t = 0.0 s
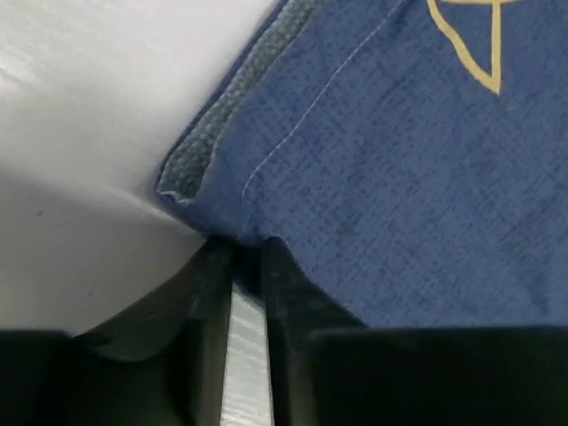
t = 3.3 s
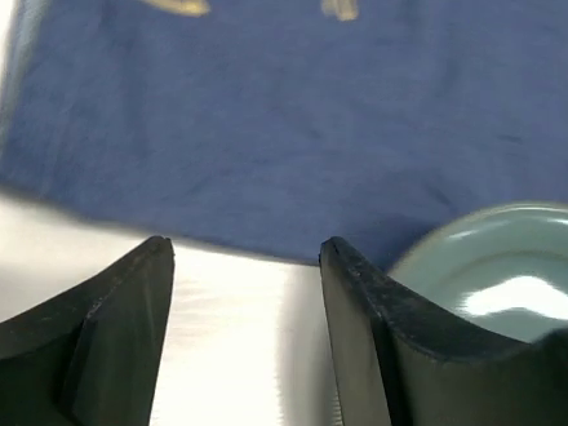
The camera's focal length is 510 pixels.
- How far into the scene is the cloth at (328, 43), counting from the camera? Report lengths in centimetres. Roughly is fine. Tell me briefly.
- It's 29 centimetres away.
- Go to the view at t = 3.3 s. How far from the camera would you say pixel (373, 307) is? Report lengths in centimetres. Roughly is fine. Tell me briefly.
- It's roughly 9 centimetres from the lens.
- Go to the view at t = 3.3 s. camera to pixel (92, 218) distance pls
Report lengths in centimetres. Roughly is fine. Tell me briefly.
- It's about 22 centimetres away.
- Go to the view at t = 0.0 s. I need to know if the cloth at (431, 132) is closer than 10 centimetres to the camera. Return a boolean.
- False
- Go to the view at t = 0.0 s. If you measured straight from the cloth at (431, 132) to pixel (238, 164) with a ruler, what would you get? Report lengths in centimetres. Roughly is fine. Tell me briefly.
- Approximately 7 centimetres.
